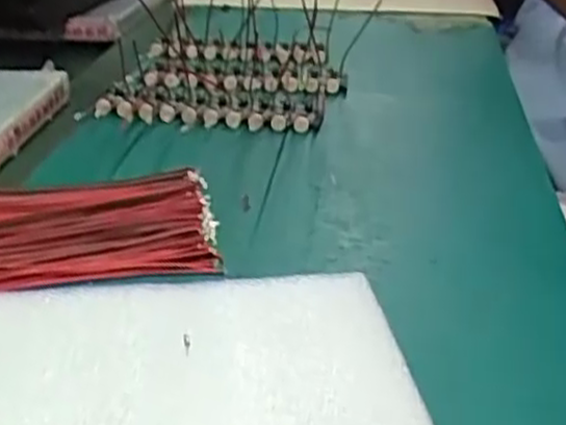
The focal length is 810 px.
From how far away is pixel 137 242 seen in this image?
0.398m

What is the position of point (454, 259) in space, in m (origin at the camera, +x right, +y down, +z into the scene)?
(0.085, 0.023, 0.405)

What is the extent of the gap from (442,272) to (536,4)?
85.0 cm

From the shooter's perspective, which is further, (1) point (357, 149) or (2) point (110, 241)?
(1) point (357, 149)

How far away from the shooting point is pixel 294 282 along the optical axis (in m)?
0.361

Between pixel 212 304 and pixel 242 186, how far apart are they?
140mm

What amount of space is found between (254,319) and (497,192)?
0.199 m

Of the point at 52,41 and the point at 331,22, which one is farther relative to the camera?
the point at 331,22

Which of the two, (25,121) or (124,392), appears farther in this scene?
(25,121)

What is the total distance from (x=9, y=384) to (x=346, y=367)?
12.5 centimetres

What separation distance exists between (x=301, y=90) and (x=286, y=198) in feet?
0.594

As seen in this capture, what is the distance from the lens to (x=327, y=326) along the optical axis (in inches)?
13.00

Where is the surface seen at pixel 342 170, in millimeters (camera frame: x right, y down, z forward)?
(36, -25, 490)

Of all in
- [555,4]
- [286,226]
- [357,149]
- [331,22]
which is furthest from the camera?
[555,4]

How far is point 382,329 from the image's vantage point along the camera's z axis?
329 millimetres

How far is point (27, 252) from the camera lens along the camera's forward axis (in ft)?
1.274

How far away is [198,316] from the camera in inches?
13.15

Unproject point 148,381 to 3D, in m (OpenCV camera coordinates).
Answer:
(-0.050, 0.062, 0.298)

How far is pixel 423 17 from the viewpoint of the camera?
2.888 ft

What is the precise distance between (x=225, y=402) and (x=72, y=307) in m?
0.089

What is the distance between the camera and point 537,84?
1.103m

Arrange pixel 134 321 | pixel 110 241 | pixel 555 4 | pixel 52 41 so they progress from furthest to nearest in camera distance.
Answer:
pixel 555 4 → pixel 52 41 → pixel 110 241 → pixel 134 321

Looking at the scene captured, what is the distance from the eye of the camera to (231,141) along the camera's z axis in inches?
20.97
